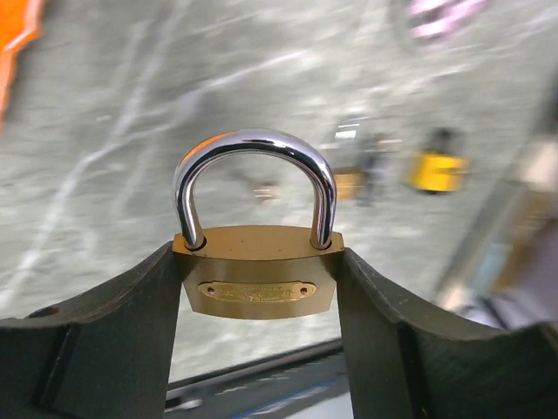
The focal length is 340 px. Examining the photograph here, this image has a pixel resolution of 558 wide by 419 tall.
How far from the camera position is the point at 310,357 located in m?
0.463

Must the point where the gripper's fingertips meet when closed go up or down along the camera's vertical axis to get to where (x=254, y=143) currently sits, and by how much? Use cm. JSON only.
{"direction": "up", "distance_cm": 3.9}

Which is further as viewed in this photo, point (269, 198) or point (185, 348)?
point (185, 348)

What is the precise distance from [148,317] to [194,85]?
142mm

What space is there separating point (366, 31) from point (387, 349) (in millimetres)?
229

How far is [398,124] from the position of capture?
309 millimetres

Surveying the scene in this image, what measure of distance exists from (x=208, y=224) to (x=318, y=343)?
0.915 feet

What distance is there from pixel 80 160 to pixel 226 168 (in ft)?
0.291

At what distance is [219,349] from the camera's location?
1.116 ft

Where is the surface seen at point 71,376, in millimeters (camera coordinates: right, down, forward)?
(-39, 31, 63)

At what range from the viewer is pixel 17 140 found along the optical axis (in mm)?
164

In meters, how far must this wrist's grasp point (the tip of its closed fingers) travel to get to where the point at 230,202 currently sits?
0.110

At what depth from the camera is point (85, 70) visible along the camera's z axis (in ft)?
0.538

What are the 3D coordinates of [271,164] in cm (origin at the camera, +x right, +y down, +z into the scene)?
(-0.5, -3.5, 25.5)

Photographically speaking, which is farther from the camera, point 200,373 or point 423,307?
point 200,373

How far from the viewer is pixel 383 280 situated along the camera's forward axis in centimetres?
10.3

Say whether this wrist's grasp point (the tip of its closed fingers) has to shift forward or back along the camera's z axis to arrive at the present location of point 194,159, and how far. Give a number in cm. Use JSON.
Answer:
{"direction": "back", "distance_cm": 4.1}

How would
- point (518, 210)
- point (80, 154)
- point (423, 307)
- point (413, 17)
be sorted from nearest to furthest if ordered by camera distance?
point (423, 307) < point (80, 154) < point (413, 17) < point (518, 210)

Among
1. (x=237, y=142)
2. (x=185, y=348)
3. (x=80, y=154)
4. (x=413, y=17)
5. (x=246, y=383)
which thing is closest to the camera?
(x=237, y=142)

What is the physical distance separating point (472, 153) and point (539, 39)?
130mm

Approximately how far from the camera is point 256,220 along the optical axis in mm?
277

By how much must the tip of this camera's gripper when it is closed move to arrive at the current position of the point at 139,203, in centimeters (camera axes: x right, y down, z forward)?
(-8.1, -2.3, 6.6)

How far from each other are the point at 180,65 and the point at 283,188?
0.399 feet

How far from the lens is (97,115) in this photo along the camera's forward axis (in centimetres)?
17.7

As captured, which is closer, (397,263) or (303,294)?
(303,294)

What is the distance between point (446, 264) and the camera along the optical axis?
0.552 m

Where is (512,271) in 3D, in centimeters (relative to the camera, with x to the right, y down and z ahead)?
(40.2, 10.3, 57.9)
